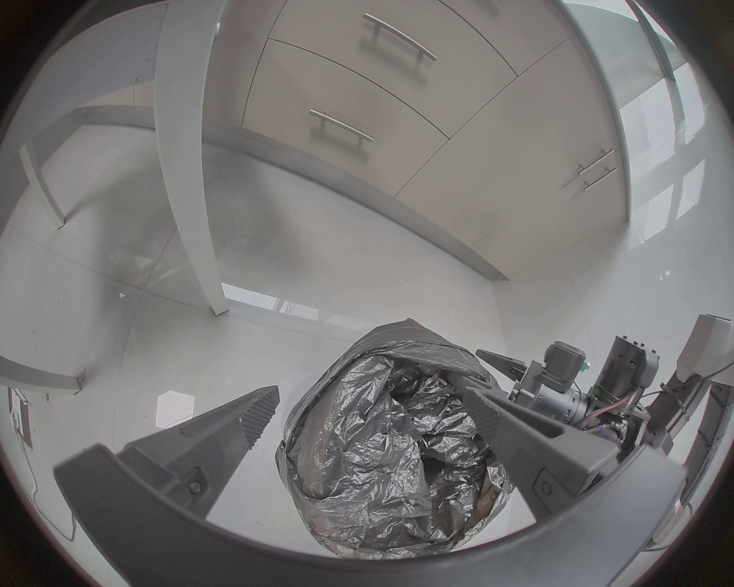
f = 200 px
**Question:** Compute the depth of pixel 395,307 in camera coordinates. (Unit: inches) Reply in plain English.
**Answer:** From where the picture was taken, pixel 395,307 is about 21.1 in away.

**Question:** What is the distance between the camera and pixel 246,193, in inches? Reply in plain English.
**Answer:** Pixel 246,193 has a depth from the camera of 16.4 in.

**Question:** I want to know how far pixel 356,362 is from the camera. (Unit: inches) Reply in plain English.
**Answer:** From the viewpoint of this photo, pixel 356,362 is 5.4 in away.

**Question:** How much farther into the scene does pixel 468,185 lie than pixel 259,251, in inches? Reply in plain English.
**Answer:** Seen from the camera, pixel 468,185 lies further off than pixel 259,251 by about 3.7 in.

**Question:** Which is the more faraway one, pixel 390,356 or pixel 481,165? Reply in plain English.
**Answer:** Depth comparison of pixel 390,356 and pixel 481,165: the farther is pixel 481,165.

**Question:** Pixel 468,185 and pixel 395,307: distance, in inches? Reply in plain English.
**Answer:** Pixel 468,185 and pixel 395,307 sit about 16.1 in from each other.

**Question:** I need the actual distance from pixel 356,362 to pixel 246,193, not the on-screen one. (Unit: inches) Reply in plain English.
**Answer:** From pixel 356,362 to pixel 246,193 it is 20.0 in.

